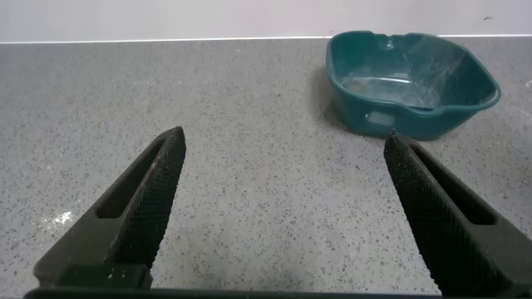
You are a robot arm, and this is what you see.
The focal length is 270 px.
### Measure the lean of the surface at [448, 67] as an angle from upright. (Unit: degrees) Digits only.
18

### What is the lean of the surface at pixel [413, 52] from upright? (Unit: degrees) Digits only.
18

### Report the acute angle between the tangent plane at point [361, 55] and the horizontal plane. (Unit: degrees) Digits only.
73

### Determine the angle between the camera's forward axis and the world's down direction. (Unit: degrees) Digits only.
44

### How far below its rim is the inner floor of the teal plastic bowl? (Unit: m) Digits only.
0.075

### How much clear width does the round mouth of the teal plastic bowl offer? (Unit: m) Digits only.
0.203

